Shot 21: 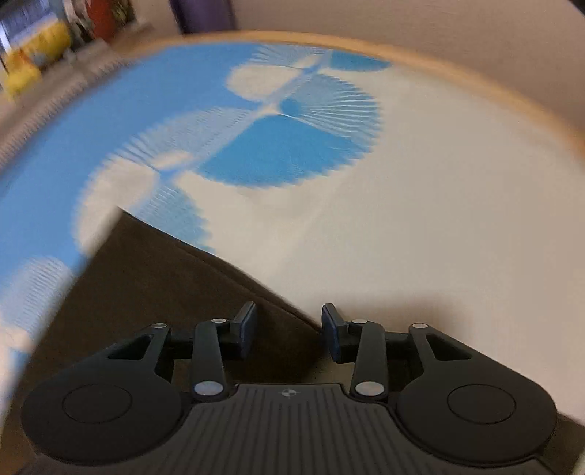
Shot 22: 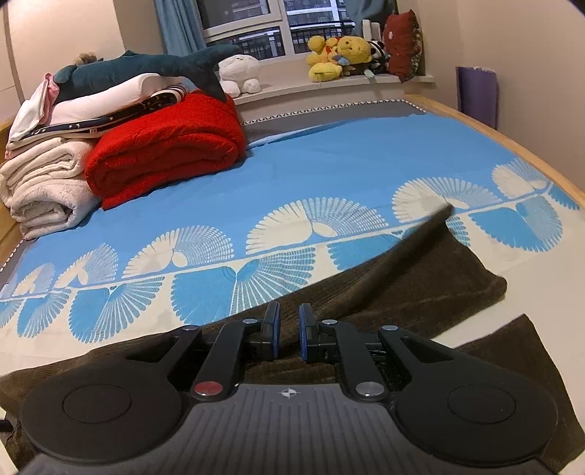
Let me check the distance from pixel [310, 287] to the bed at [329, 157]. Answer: 47.7 centimetres
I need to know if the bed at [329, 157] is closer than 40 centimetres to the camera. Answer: Nope
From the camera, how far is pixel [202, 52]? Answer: 73.6 centimetres
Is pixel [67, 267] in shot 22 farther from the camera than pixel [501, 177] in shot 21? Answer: Yep
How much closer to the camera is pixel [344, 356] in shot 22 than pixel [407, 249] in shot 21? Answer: 11.6 centimetres
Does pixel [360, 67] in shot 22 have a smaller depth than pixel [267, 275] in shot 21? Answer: Nope
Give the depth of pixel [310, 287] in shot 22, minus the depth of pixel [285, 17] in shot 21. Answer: -29.3 centimetres
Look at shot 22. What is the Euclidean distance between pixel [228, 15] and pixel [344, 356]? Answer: 230.1 centimetres
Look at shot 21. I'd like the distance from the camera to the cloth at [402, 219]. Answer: 20.3 centimetres
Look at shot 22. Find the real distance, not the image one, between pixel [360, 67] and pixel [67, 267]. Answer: 150.7 centimetres
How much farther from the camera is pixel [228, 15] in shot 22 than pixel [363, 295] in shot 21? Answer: 132.9 centimetres
